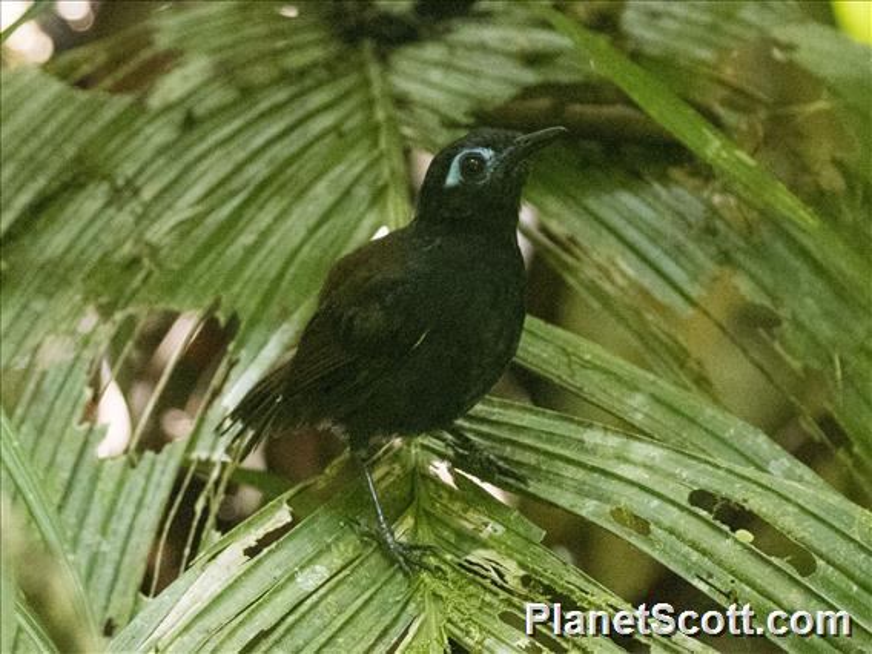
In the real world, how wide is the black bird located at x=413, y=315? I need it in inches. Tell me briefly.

2.7 inches or so.

